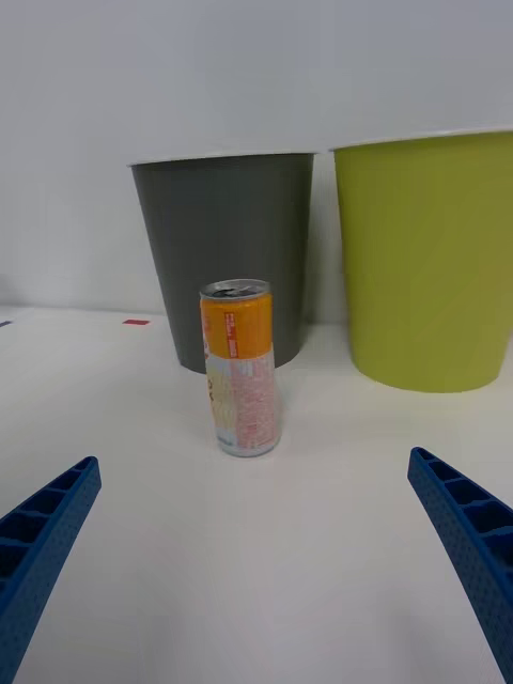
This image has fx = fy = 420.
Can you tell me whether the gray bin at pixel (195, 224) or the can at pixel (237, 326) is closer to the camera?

can

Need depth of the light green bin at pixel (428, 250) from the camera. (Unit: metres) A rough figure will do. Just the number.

0.36

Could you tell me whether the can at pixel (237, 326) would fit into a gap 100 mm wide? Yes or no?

yes

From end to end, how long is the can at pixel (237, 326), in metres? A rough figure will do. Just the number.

0.14

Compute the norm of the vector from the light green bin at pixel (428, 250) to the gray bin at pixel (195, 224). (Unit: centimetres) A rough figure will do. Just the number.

21

